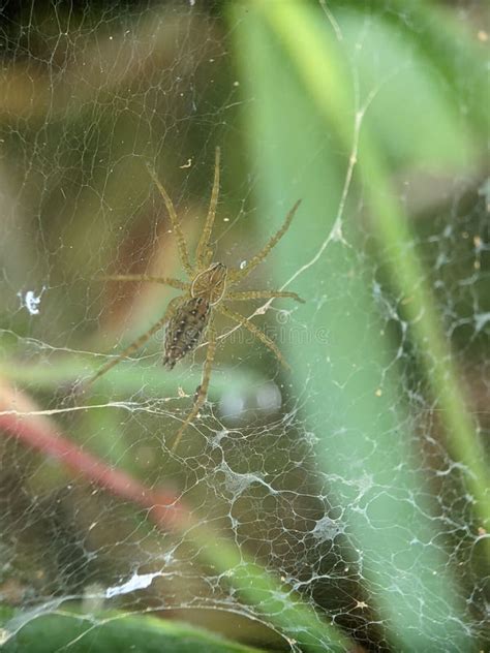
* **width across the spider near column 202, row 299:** 2 cm
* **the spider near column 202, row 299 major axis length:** 3 cm
